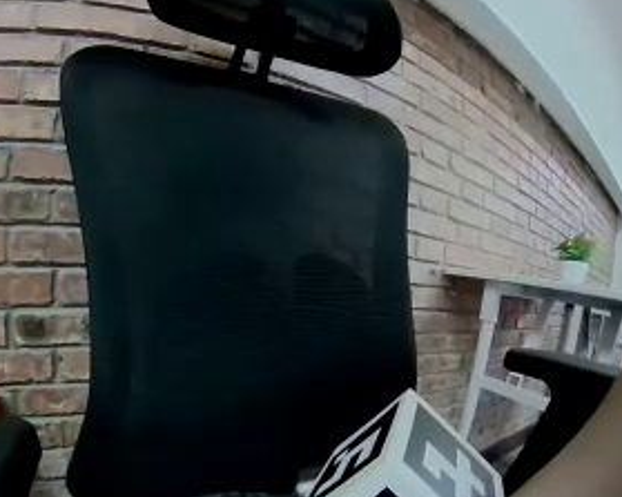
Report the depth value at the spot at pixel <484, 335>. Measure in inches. 31.6
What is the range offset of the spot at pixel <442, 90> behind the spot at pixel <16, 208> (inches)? 21.9
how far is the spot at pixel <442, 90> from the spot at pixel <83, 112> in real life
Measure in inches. 35.1
